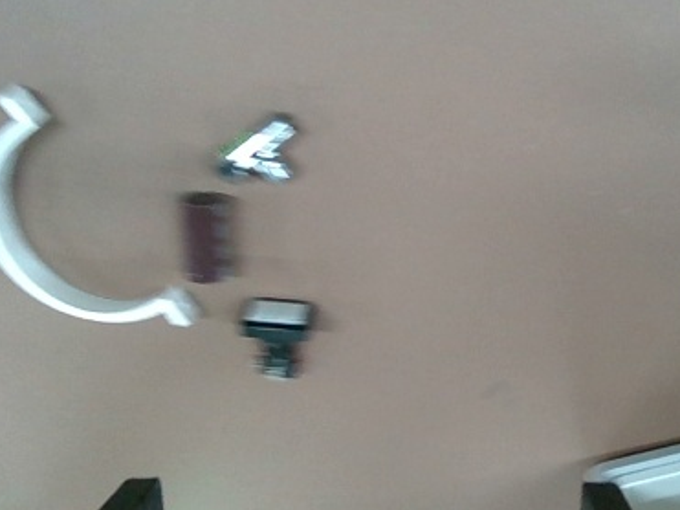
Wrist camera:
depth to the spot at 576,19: 17.7 inches
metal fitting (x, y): 261,147
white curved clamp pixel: 2,230
